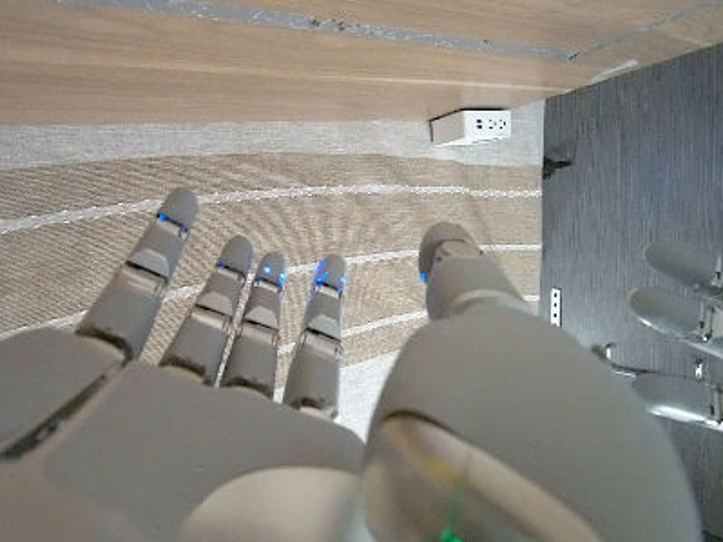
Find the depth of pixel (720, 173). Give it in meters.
1.645
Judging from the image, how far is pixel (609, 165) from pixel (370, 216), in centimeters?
156.9
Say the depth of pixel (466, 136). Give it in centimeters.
77.8
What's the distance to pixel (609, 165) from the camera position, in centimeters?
189.4
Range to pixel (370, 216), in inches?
28.4
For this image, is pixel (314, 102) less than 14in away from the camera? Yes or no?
No
